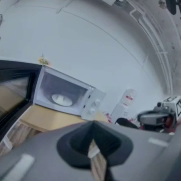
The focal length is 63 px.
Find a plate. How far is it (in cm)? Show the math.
Pixel: (61, 99)
Opposite edges: (51, 96), (72, 103)
Size in the image = √((72 − 51)² + (103 − 96)²) = 22 px
Actual size ≈ 14.9 cm
Distance from the camera = focal length × actual size / size in the image = 63 × 14.9 / 22 = 42.7 cm
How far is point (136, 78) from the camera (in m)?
1.676
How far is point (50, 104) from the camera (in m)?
0.338
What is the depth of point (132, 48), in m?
1.440
